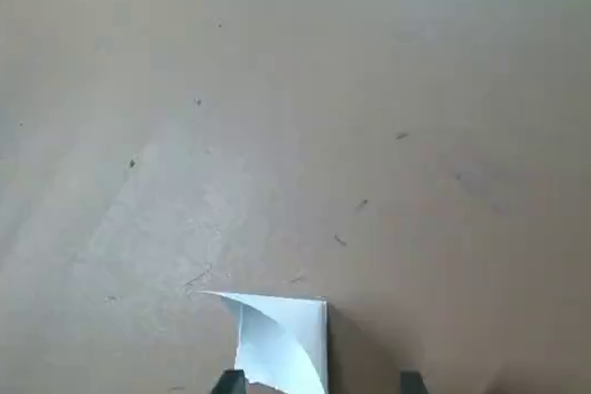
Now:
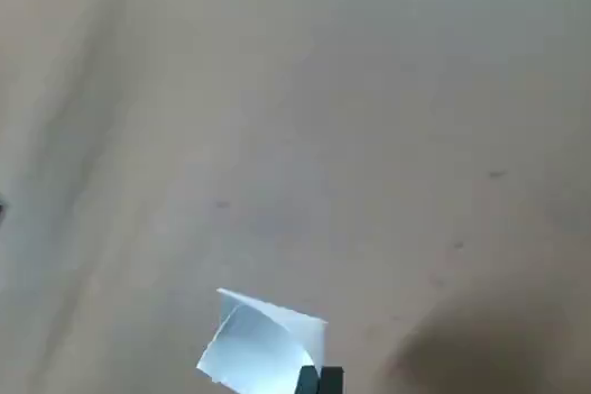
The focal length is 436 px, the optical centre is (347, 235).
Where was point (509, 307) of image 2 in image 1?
[403, 267]
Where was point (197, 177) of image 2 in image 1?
[103, 138]
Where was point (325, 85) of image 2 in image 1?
[240, 46]
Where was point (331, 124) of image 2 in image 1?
[242, 84]
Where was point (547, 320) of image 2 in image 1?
[439, 280]
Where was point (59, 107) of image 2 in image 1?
out of view
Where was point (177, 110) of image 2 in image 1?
[88, 68]
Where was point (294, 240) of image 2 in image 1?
[196, 202]
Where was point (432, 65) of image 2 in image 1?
[343, 28]
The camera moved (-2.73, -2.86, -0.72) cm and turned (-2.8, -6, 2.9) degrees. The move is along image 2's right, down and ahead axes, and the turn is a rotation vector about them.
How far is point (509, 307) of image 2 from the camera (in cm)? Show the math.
Same point in image 1: (403, 267)
Lens distortion: small
With the camera's turn undone = (403, 267) rotated by (2.8, 6, -2.9) degrees = (451, 242)
Disparity in y = 242 - 307 = -65 px
Pixels from centre = 242 - 235 = 7 px
Depth = (focal length × move down - pixels from centre × move ahead) / disparity = (436 × (-2.86) - 7 × (-0.72)) / (-65) = (-1246.96 - (-5.04)) / (-65) = -1241.92 / (-65) = 19.1 cm
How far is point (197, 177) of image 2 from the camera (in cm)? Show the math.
Same point in image 1: (103, 138)
Lens distortion: small
With the camera's turn undone = (103, 138) rotated by (2.8, 6, -2.9) degrees = (153, 132)
Disparity in y = 132 - 177 = -45 px
Pixels from centre = 132 - 235 = -103 px
Depth = (focal length × move down - pixels from centre × move ahead) / disparity = (436 × (-2.86) - (-103) × (-0.72)) / (-45) = (-1246.96 - 74.16) / (-45) = -1321.12 / (-45) = 29.4 cm
